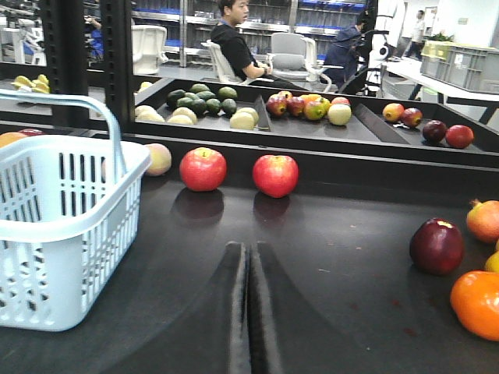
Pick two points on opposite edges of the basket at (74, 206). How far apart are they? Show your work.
Actual size ≈ 25.9 cm
Opposite edges: (74, 96), (74, 325)
Size in the image = 325 - 96 = 229 px
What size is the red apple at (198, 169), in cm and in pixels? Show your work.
Actual size ≈ 9.8 cm
Opposite edges: (179, 169), (226, 169)
Size in the image = 226 - 179 = 47 px
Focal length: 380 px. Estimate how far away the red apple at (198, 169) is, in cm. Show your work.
Depth = focal length * actual size / size in the image = 380 * 9.8 / 47 = 79.2 cm
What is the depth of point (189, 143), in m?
0.916
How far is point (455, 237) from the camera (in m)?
0.590
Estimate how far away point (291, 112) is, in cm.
153.1
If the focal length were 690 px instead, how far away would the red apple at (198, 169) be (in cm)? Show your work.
Depth = focal length * actual size / size in the image = 690 * 9.8 / 47 = 143.9 cm
